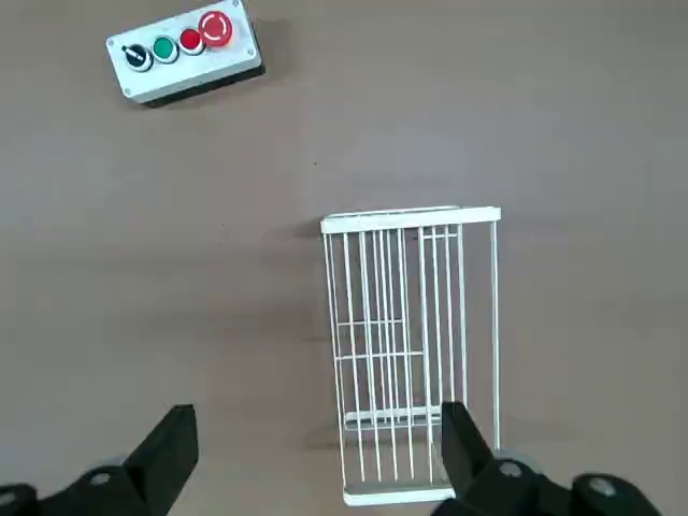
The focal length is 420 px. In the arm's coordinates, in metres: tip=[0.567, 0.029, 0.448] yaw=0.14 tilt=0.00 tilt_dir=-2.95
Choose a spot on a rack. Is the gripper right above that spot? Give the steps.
Rack: pixel (411, 219)
Going straight down, the gripper lands at: (342, 262)
Error right in the image ≈ 0.072 m
Error up in the image ≈ 0.064 m
Image right, in the arm's axes = (cos(yaw), sin(yaw)) = (cos(0.14), sin(0.14)) = (0.990, 0.140)
Image up, in the arm's axes = (-sin(yaw), cos(yaw)) = (-0.140, 0.990)
Move = error right × image right + error up × image up = 0.072 × (0.990, 0.140) + 0.064 × (-0.140, 0.990) = (0.062, 0.073) m
New position = tip + move = (0.567, 0.029) + (0.062, 0.073) = (0.629, 0.102) m
Length of the move = √(0.062² + 0.073²) = 0.096 m
Lined up (within 0.02 m)? 0.096 ≥ 0.02, so no
